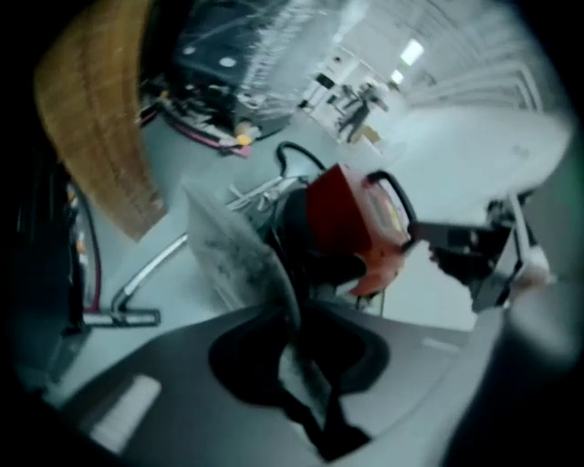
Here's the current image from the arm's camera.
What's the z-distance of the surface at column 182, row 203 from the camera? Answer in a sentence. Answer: The camera is separated from the surface at column 182, row 203 by 42.3 centimeters.
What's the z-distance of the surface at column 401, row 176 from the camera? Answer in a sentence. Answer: The camera is separated from the surface at column 401, row 176 by 148.7 centimeters.
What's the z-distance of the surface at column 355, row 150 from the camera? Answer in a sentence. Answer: The camera is separated from the surface at column 355, row 150 by 224.3 centimeters.
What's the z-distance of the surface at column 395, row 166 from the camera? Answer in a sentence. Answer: The camera is separated from the surface at column 395, row 166 by 180.7 centimeters.
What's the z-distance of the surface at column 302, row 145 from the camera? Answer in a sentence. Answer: The camera is separated from the surface at column 302, row 145 by 99.0 centimeters.
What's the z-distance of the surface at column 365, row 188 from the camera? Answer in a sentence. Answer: The camera is separated from the surface at column 365, row 188 by 17.2 centimeters.
